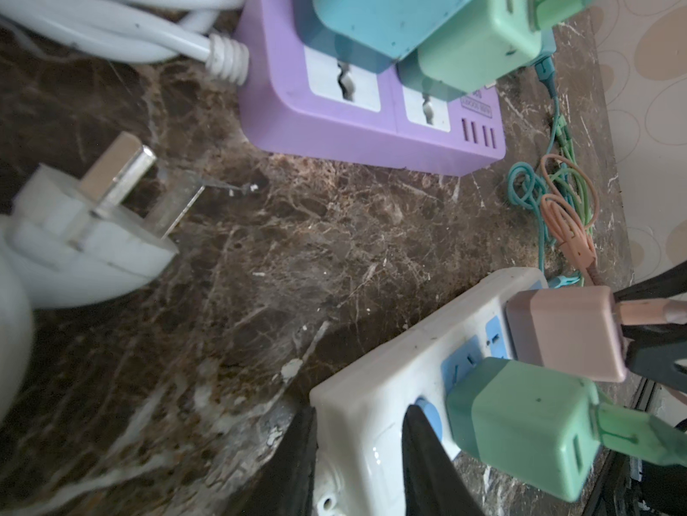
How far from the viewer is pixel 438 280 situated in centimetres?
17.8

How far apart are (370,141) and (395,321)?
0.086 m

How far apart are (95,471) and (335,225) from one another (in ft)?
0.360

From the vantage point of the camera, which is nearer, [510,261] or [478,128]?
[478,128]

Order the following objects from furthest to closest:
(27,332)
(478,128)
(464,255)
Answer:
1. (464,255)
2. (478,128)
3. (27,332)

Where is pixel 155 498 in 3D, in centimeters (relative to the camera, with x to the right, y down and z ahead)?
(-5.7, 6.8, 9.1)

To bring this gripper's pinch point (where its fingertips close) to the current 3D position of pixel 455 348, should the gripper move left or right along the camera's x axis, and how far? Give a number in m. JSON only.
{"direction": "right", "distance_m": 0.050}

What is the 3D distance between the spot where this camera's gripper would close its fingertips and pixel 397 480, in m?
0.033

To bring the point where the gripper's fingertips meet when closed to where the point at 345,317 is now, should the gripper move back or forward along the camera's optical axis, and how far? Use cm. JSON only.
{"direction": "forward", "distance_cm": 4.2}

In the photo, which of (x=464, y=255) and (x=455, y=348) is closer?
(x=455, y=348)

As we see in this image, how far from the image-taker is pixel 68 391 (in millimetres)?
83

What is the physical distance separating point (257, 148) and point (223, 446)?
4.12 inches

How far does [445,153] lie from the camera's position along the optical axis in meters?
0.153

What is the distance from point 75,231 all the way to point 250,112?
0.068 meters

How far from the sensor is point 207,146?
109 millimetres

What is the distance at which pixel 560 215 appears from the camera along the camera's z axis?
9.01 inches

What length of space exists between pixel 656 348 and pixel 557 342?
0.037 meters

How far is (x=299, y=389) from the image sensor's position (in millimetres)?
120

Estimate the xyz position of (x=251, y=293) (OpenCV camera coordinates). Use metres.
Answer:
(-0.035, 0.013, 0.113)

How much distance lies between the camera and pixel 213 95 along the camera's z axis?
0.113m

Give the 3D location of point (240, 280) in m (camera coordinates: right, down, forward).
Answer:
(-0.038, 0.008, 0.111)

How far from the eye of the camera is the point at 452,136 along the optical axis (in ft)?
0.489

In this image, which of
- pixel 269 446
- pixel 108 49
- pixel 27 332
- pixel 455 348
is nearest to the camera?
pixel 27 332

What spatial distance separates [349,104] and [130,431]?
0.406ft

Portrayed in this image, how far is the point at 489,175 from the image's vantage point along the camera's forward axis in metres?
0.229

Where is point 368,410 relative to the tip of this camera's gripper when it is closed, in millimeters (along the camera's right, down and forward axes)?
(5, 0, 9)

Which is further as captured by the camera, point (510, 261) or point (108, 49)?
point (510, 261)
